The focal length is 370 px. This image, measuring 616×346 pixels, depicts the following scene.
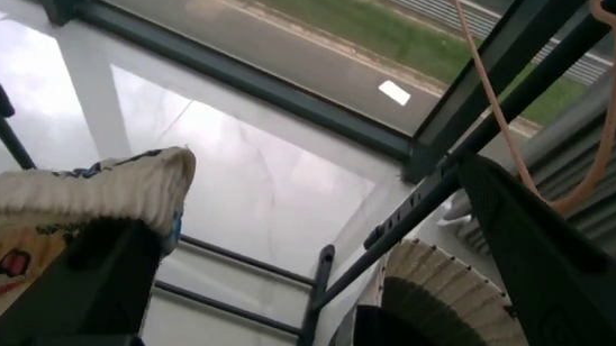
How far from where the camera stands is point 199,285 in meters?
0.905

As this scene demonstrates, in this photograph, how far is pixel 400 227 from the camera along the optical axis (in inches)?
21.37

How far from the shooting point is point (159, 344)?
819 mm

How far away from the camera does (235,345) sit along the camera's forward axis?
34.10 inches

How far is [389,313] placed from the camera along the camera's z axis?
35.27 inches

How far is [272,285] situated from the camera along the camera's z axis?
0.955 m

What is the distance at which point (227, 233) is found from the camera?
0.977 m

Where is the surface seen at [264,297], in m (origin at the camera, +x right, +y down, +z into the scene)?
(-0.112, 0.319, 0.935)

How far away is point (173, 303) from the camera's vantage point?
871mm

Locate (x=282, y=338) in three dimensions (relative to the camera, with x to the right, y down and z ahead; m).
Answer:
(-0.064, 0.414, 0.909)

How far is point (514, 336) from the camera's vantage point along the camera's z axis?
2.299 feet
